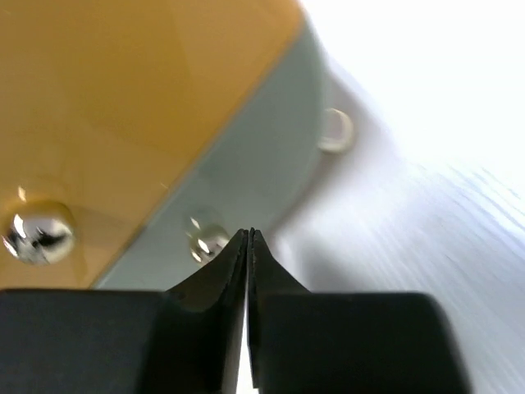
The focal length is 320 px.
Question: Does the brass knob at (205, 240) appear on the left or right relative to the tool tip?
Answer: Easy: left.

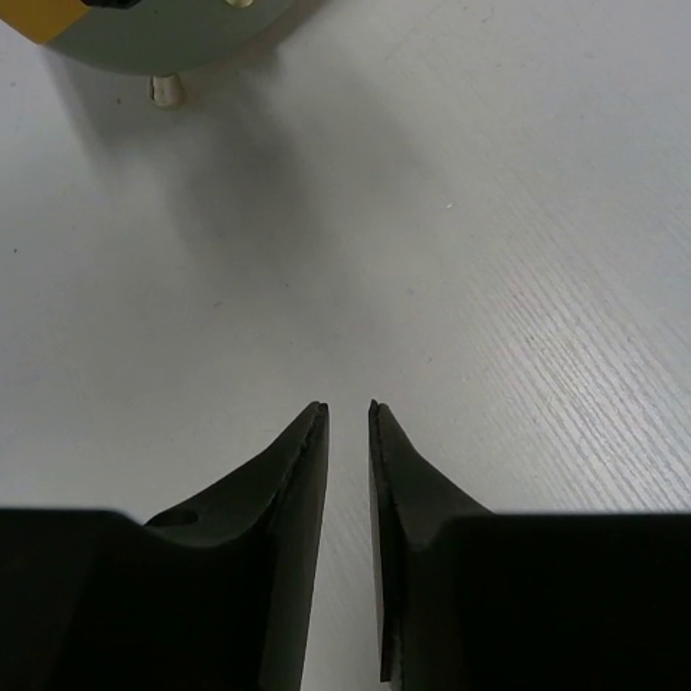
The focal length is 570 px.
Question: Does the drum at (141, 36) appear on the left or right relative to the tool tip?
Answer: Easy: left.

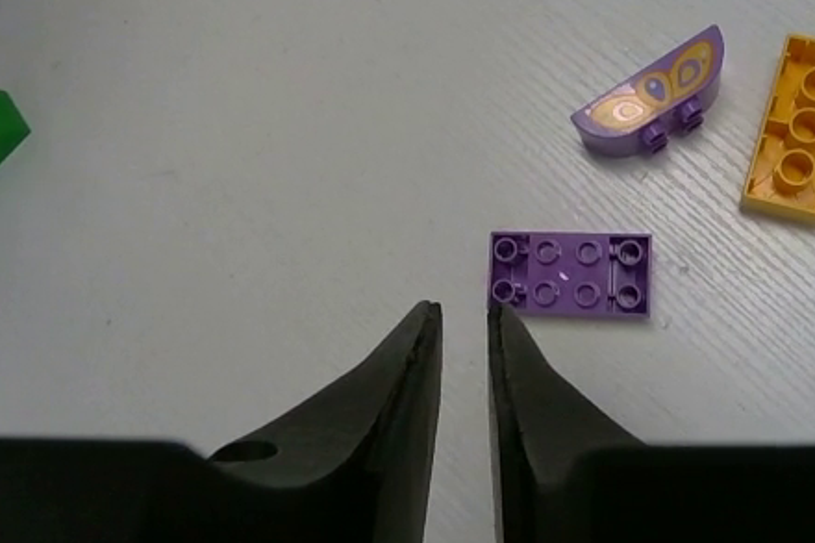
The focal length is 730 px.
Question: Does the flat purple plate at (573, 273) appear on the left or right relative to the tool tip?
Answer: Easy: right.

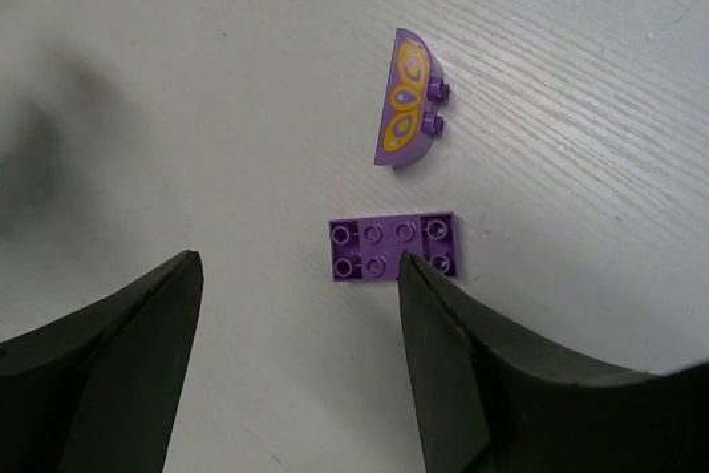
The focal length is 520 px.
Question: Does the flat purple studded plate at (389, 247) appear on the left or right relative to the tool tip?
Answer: Easy: right.

